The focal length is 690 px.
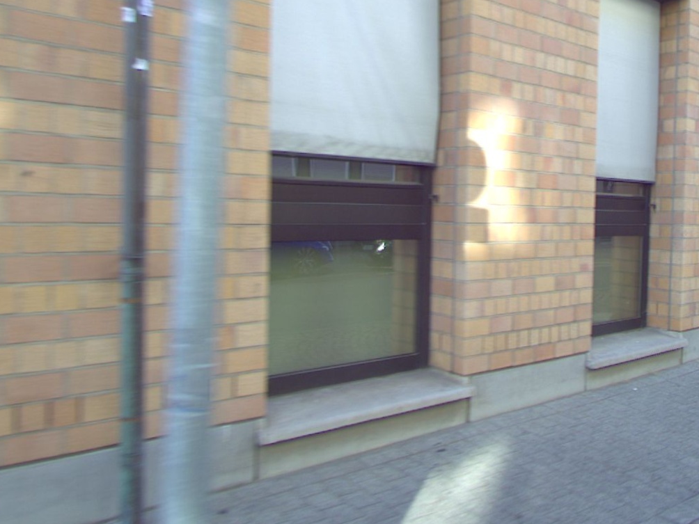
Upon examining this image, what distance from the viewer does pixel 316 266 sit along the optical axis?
15.2ft

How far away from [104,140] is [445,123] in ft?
7.87

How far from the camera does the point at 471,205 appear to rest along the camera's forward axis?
15.2ft

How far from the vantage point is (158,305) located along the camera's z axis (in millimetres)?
3454

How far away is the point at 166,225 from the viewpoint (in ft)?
11.3

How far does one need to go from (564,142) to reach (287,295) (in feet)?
7.97

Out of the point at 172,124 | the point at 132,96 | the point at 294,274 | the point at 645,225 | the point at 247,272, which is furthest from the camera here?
the point at 645,225

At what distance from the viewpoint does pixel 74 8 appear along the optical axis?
3.16m

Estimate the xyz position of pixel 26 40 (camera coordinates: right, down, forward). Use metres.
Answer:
(-1.37, -0.92, 3.06)

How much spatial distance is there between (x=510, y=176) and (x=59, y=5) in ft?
9.93

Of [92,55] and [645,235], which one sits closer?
[92,55]

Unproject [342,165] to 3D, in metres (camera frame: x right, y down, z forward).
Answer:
(-0.04, -0.63, 4.71)

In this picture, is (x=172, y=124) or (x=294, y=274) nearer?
(x=172, y=124)

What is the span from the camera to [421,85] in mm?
4667

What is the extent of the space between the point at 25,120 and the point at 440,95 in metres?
2.73

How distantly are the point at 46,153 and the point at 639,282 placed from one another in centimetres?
564

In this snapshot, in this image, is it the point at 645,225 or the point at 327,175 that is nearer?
the point at 327,175

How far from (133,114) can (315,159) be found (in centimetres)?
159

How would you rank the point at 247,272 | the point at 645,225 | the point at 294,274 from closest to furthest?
the point at 247,272 < the point at 294,274 < the point at 645,225

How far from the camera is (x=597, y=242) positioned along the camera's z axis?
20.6ft

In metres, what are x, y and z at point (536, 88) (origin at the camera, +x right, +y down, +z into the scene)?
(1.38, -1.23, 4.93)

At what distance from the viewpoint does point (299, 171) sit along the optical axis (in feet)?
14.8

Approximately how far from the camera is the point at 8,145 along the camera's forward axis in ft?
9.99
